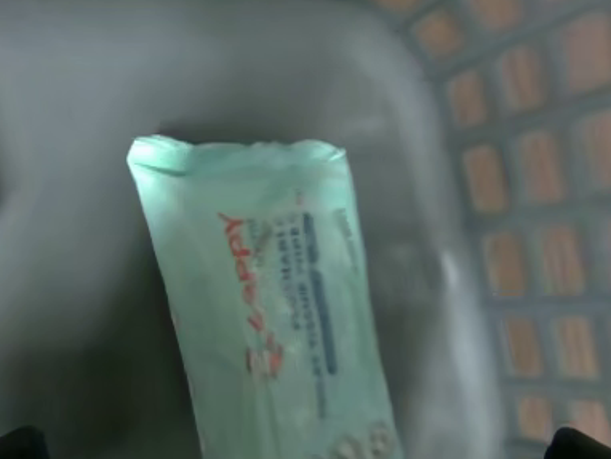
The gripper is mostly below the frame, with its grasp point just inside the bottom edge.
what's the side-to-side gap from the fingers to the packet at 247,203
Left by 1.2 cm.
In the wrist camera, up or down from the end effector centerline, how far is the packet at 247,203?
Up by 2.5 cm.
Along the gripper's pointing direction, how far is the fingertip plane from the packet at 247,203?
6.9 cm.
